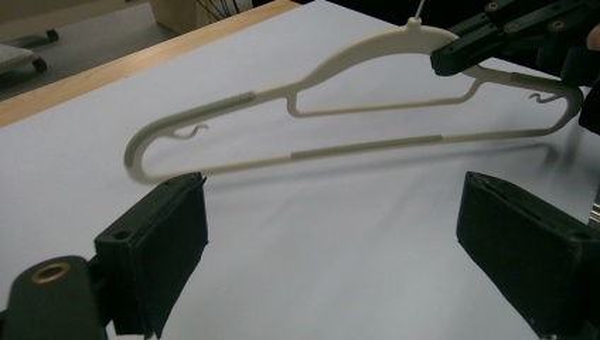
**Question:** what depth is the point at (449, 183) at
Use cm.
**Answer:** ~28.8 centimeters.

**Question:** What's the extra depth of the point at (139, 140) beyond the point at (570, 237)? Use cm.
**Answer:** ~16.9 centimeters.

**Question:** Which one is more distant from the lens: the point at (255, 102) or the point at (450, 136)?
**Answer:** The point at (450, 136).

**Question:** how far away is the point at (570, 237) from the point at (113, 152)
Use cm.
**Answer:** ~34.5 centimeters.

**Question:** Camera distance of the point at (282, 227)? Use cm.
**Answer:** ~25.3 centimeters.

**Question:** Looking at this photo, what's the depth of the point at (113, 152)? Use cm.
**Answer:** ~30.6 centimeters.

